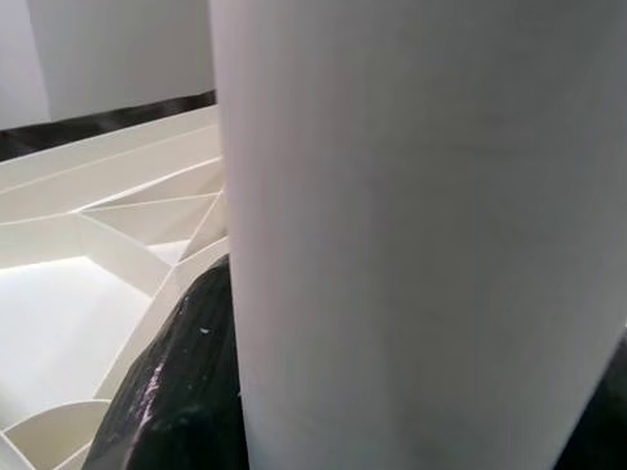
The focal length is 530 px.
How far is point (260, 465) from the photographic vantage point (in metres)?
0.063

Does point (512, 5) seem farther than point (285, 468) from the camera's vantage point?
No

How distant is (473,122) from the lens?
4.5cm

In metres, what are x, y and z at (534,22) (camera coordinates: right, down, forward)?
(0.018, -0.017, 0.041)

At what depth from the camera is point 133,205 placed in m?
0.359

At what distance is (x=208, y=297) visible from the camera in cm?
7.0

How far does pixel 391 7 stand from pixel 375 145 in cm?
1.2

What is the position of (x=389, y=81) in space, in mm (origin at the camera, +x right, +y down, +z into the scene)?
(7, -13, 44)

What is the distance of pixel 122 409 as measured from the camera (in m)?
0.060

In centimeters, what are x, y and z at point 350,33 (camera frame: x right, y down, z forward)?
(0.3, -1.7, 4.3)

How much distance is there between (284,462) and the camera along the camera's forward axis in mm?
61

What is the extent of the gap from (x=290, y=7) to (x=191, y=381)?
0.040 m

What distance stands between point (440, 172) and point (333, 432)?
0.029m

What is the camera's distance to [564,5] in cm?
4.1

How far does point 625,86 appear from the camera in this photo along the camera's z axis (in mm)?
44

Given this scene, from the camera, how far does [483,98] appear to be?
44 millimetres
